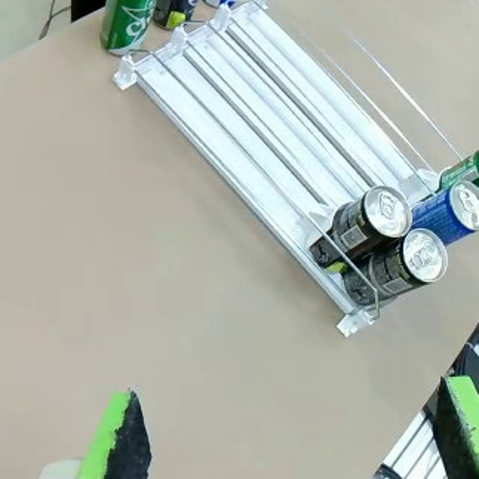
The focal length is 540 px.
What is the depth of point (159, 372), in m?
0.486
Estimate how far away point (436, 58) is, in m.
0.774
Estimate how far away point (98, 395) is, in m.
0.460
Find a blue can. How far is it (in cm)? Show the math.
Location: (456, 212)
Opposite edges: (439, 193), (462, 238)
Size in the image = sqrt((462 - 439)^2 + (238 - 193)^2) = 51 px
Physical size: about 5.0 cm
Depth = focal length * physical size / size in the image = 540 * 5.0 / 51 = 52.9 cm
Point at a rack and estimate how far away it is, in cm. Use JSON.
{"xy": [282, 123], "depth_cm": 61.3}
